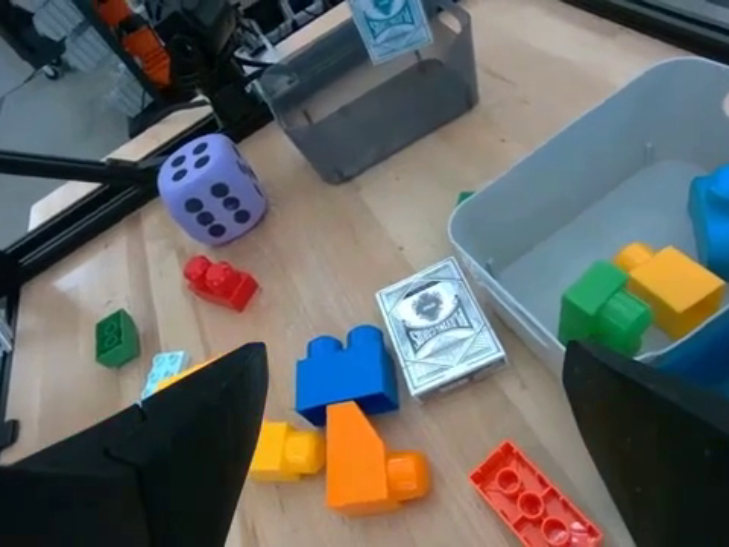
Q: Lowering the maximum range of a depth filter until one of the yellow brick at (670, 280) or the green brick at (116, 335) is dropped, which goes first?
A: The green brick
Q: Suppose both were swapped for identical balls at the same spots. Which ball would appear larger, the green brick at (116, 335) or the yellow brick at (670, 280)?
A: The yellow brick
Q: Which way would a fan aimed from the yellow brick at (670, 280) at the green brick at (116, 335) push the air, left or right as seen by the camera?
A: Left
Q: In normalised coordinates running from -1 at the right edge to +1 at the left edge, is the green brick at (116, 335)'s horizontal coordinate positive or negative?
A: Positive
